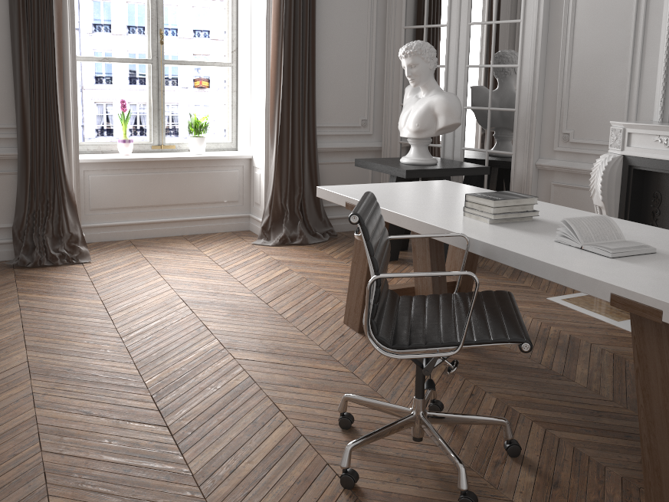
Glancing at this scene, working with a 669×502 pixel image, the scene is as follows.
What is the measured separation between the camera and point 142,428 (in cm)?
268

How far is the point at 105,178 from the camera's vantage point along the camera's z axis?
5535 millimetres

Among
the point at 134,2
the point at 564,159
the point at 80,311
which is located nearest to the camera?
the point at 80,311

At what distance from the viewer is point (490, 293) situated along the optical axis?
2570 mm

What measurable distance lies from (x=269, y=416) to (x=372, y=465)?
523 millimetres

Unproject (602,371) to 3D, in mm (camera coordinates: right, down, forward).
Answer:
(1284, 573, 3282)

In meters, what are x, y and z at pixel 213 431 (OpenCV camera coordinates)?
(-0.46, 0.68, 2.66)

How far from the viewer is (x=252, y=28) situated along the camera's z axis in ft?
18.9

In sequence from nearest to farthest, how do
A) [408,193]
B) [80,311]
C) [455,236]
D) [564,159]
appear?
[455,236]
[408,193]
[80,311]
[564,159]

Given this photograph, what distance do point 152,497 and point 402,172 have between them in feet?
9.89

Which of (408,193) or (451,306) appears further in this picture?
(408,193)

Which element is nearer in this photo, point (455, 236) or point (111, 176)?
point (455, 236)

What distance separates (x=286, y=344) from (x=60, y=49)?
2.81m

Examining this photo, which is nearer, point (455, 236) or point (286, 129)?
point (455, 236)

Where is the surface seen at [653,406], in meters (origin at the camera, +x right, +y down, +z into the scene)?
(0.95, 0.46, 2.05)

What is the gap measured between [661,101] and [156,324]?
3.38 metres

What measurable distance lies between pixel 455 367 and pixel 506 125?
3380 millimetres

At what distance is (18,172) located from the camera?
15.9 ft

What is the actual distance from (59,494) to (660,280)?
2009 mm

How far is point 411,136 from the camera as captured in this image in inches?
195

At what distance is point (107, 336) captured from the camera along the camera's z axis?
3598mm

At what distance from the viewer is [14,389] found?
9.77 feet

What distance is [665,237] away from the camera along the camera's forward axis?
2.69m
